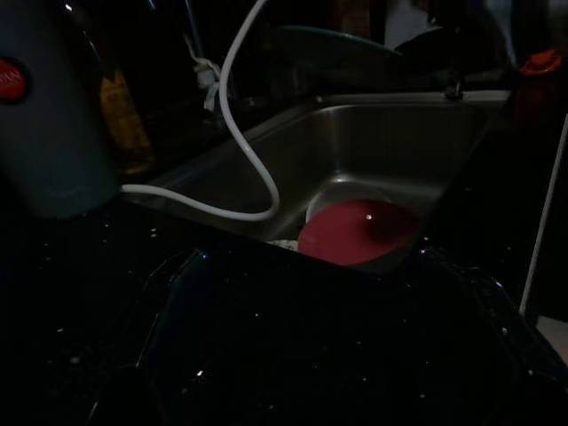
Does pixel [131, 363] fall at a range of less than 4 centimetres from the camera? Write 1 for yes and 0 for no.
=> 0
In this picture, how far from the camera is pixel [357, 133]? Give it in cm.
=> 77.2
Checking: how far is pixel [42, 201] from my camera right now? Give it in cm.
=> 42.1
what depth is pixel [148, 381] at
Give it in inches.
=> 2.6
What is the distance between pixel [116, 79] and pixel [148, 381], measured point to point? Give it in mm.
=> 520
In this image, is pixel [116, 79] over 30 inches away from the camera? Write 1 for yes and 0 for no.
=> 0
